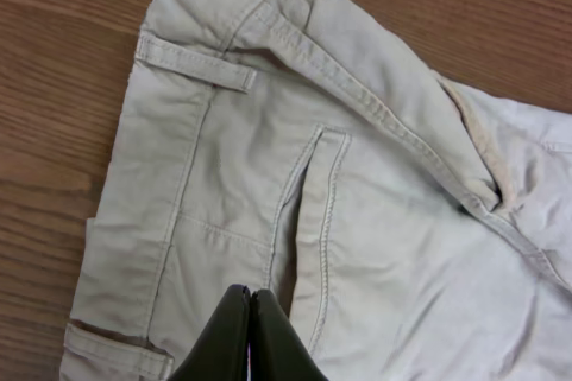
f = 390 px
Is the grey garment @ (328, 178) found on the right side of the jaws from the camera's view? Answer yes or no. Yes
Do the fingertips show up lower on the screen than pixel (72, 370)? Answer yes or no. No
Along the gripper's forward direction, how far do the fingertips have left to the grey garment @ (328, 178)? 0.097 m
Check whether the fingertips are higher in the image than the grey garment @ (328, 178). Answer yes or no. No
